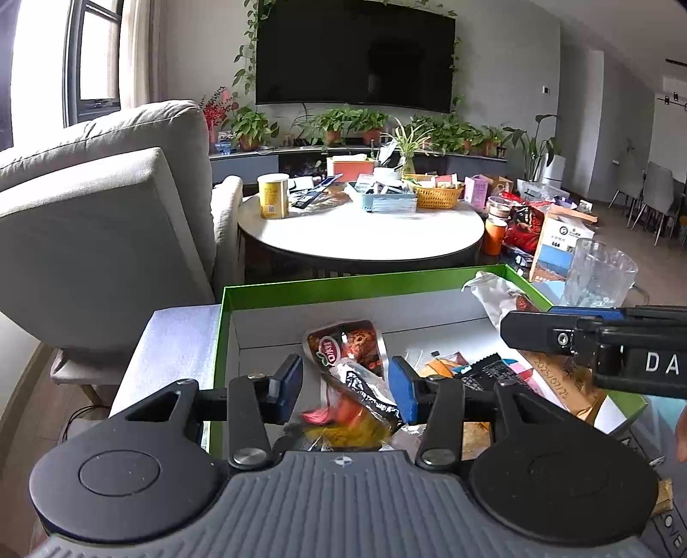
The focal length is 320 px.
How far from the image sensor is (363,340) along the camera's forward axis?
27.3cm

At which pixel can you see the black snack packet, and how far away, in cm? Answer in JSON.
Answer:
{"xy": [369, 402], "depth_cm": 20.3}

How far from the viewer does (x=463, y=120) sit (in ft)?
7.930

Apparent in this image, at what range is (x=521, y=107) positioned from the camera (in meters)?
2.425

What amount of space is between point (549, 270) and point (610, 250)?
497 mm

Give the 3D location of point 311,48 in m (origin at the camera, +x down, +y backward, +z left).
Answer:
(-1.744, -1.872, 0.228)

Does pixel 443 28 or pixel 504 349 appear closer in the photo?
pixel 504 349

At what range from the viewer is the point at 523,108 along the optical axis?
2.433 metres

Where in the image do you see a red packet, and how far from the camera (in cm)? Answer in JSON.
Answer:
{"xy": [345, 344], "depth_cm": 27.1}

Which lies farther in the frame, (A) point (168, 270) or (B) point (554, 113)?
(B) point (554, 113)

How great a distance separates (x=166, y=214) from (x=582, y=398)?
0.462m

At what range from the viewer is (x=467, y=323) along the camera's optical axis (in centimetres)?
32.6

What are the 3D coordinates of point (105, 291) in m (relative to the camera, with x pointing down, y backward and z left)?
(0.008, -0.461, 0.424)

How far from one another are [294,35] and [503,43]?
1906mm

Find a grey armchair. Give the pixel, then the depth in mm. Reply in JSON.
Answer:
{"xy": [98, 228], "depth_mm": 344}

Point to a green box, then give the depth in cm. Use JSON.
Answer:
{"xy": [369, 285], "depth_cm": 27.7}

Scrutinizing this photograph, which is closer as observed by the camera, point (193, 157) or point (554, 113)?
point (193, 157)

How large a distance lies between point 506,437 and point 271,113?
2.517 meters

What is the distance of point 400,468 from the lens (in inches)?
2.24

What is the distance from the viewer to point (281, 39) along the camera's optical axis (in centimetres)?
178.0

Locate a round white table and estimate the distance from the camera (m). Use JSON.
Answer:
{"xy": [360, 234], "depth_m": 0.771}

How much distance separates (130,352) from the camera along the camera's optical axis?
0.653 m
